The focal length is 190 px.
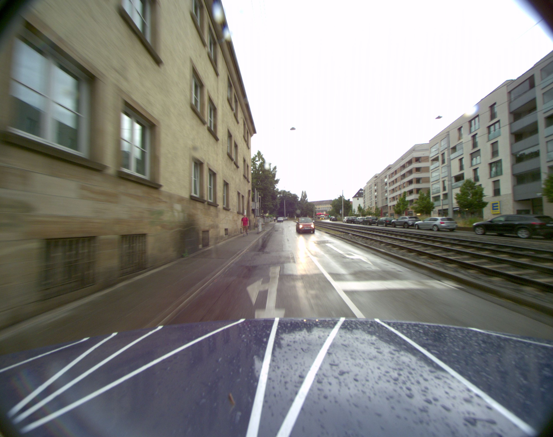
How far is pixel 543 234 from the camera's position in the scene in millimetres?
12553

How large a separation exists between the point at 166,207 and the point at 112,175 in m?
2.08

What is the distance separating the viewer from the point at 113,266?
4256 mm

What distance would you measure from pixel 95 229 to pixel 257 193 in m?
31.2

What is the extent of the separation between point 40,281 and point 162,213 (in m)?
3.14

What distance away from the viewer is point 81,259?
3721 mm

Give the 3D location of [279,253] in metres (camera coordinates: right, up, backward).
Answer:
(0.07, -1.44, -8.44)

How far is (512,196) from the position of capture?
26.4 m

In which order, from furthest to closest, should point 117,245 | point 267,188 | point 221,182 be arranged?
point 267,188
point 221,182
point 117,245

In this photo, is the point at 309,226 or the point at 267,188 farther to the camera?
the point at 267,188

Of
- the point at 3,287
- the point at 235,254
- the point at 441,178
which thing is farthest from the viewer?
the point at 441,178

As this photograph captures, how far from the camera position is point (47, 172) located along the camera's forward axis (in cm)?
309

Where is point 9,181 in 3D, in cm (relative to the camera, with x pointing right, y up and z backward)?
(-367, 54, -266)

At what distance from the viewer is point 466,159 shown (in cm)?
3413

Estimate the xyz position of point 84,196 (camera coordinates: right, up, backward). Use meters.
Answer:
(-3.64, 0.45, -3.67)

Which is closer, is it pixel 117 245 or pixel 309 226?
pixel 117 245

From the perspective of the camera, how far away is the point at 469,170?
3356 centimetres

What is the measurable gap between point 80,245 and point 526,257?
12.8m

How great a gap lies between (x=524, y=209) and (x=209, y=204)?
1580 inches

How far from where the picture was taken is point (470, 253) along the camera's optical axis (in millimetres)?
7318

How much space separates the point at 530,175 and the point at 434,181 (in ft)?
64.6

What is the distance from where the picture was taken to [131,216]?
15.7 ft

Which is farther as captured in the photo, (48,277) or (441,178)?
(441,178)
